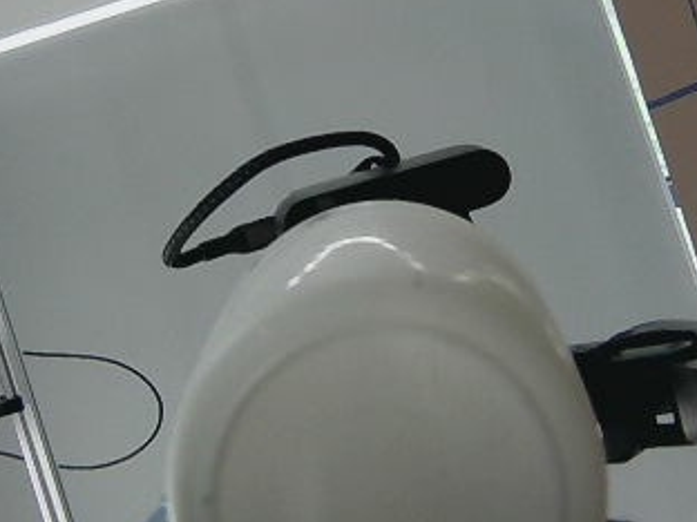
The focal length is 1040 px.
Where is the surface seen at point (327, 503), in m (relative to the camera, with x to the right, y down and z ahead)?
(-0.003, 0.034, 0.150)

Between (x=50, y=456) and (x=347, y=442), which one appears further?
(x=50, y=456)

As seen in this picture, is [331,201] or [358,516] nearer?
[358,516]

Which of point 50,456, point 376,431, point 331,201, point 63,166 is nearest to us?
point 376,431

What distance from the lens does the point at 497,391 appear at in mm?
149

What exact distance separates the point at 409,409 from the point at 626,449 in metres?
0.162

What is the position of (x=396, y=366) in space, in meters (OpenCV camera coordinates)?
(0.007, 0.015, 0.150)

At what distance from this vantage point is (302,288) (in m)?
0.155

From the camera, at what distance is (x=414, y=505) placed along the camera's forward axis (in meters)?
0.149

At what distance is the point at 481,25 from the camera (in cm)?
252.9

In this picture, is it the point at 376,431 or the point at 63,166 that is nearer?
the point at 376,431

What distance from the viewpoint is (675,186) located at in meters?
1.402

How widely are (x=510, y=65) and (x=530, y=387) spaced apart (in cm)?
246.2

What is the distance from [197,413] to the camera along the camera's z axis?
0.503ft

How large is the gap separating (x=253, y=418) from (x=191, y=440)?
0.011 m

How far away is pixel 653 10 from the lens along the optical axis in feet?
4.192

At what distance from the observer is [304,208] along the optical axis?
1.239 ft

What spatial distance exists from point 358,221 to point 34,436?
1.305 m

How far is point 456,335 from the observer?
15.0 centimetres

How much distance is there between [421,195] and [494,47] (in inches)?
87.92

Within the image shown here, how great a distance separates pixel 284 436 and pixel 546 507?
0.124ft

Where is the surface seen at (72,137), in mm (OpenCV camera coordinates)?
(-678, -305, 2521)

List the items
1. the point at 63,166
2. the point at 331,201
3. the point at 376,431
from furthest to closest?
the point at 63,166 > the point at 331,201 > the point at 376,431
